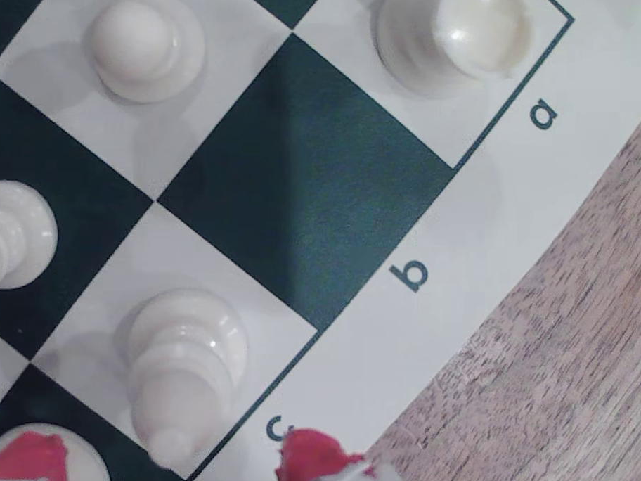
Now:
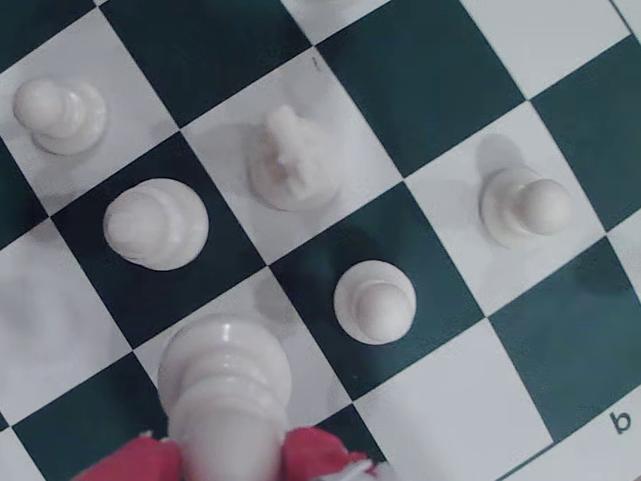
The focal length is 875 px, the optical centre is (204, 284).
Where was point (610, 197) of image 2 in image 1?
out of view
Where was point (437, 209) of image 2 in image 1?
[43, 89]
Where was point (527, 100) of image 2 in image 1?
out of view
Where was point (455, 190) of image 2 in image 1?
[60, 56]
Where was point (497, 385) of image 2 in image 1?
[206, 281]
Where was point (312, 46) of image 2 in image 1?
out of view
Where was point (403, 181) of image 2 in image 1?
out of view
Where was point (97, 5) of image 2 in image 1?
out of view
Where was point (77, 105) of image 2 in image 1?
out of view
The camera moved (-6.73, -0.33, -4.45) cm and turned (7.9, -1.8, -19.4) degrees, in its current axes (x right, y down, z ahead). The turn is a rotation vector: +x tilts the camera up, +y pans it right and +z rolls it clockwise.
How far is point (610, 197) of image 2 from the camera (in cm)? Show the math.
Same point in image 1: out of view, so can't triangulate
Depth ≈ 18.8 cm
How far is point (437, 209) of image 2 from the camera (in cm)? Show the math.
Same point in image 1: (43, 89)
Lens distortion: too large to triangulate
Depth ≈ 19.4 cm
